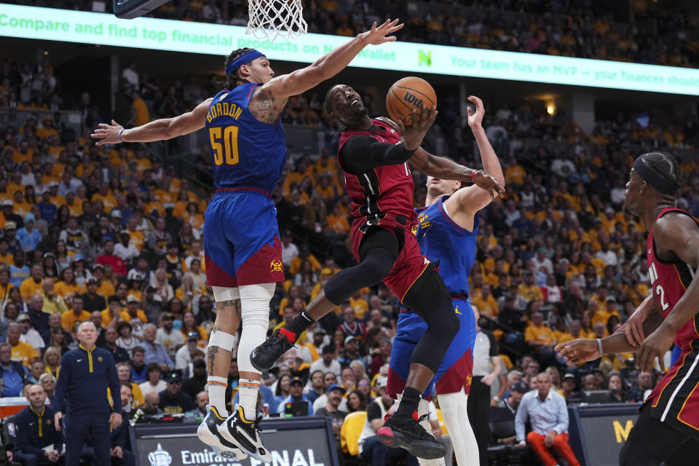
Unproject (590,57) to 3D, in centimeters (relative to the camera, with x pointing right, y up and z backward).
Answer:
(752, 548, -2766)

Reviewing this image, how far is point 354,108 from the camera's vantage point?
6148 mm

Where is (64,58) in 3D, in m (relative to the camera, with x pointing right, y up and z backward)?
(-7.54, 4.61, -23.47)

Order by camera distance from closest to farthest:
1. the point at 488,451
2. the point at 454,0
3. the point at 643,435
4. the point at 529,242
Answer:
the point at 643,435
the point at 488,451
the point at 529,242
the point at 454,0

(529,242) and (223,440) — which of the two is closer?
(223,440)

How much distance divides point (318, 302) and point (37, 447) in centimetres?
688

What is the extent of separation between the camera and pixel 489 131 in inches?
1054

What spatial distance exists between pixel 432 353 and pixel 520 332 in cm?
1270

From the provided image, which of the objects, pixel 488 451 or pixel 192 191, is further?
pixel 192 191

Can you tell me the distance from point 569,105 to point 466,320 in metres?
24.3

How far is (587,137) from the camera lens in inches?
1150

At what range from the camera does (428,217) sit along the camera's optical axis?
7301 mm

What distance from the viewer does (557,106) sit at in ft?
98.8

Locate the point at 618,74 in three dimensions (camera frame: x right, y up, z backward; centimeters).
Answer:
(782, 461, -2581)

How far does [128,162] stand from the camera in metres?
19.7

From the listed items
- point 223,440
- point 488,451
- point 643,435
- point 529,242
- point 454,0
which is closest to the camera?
point 643,435

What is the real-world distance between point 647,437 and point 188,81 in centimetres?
2234

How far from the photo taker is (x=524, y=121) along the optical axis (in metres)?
28.8

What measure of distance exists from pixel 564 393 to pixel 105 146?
11492 mm

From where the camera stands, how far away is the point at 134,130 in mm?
7051

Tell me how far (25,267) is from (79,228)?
5.06ft

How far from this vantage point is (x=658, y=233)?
487cm

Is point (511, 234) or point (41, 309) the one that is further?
point (511, 234)
